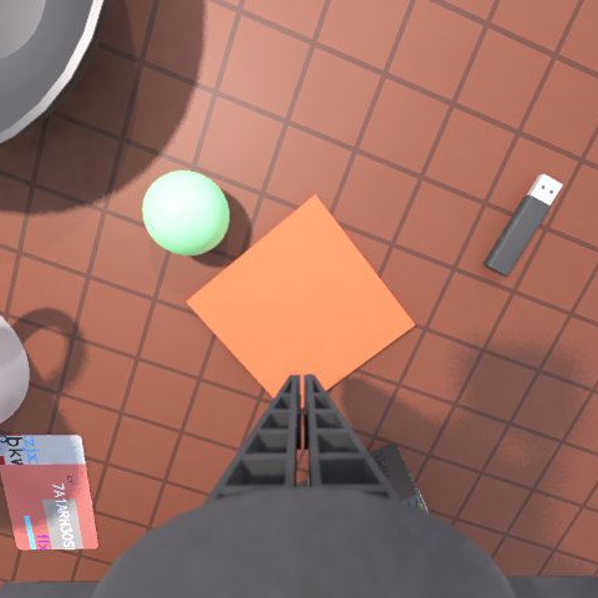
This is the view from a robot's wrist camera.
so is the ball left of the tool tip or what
Yes
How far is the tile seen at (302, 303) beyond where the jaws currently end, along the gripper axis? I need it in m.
0.061
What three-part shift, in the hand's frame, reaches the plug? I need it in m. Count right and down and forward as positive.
(0.117, -0.060, 0.064)
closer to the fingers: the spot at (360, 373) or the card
spot at (360, 373)
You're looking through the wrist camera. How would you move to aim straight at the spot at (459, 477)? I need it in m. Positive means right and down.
(0.102, 0.102)
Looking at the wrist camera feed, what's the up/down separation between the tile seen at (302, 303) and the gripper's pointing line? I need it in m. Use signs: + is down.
-0.017
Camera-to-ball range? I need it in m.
0.161
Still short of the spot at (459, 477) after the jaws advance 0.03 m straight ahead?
Yes
